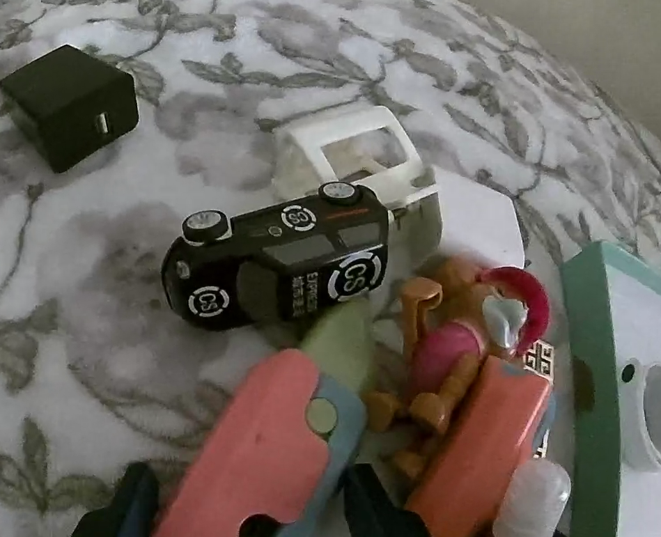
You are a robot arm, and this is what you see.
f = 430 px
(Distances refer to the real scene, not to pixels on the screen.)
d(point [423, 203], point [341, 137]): 3.8 cm
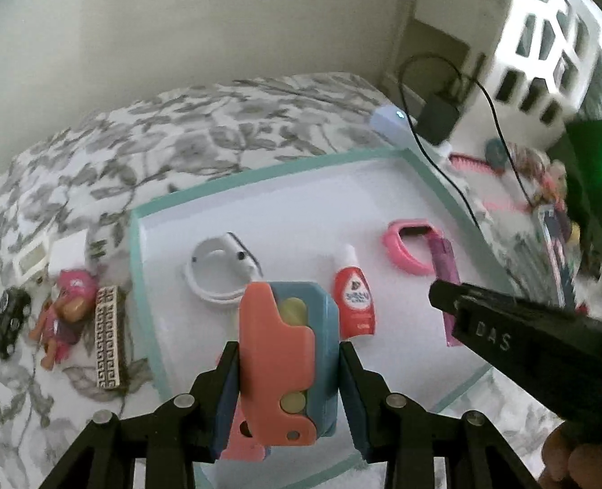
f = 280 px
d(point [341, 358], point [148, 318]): 12.9 cm
